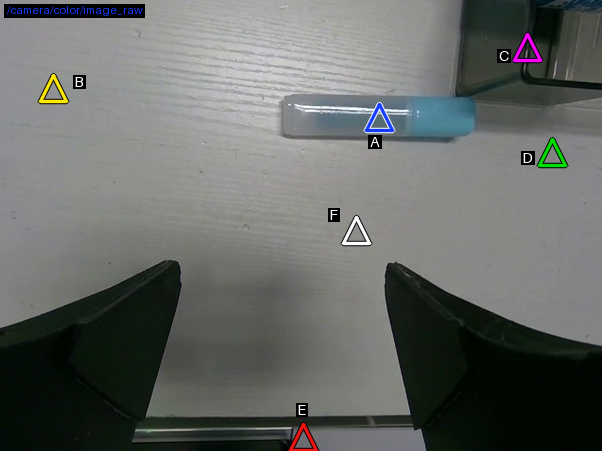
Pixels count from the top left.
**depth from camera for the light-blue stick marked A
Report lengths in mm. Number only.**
216

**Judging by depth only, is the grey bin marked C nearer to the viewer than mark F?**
Yes

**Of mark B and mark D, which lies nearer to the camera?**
mark B

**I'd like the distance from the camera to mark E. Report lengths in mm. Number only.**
260

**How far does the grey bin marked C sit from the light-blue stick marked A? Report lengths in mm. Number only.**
77

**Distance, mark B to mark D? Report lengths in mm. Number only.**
319

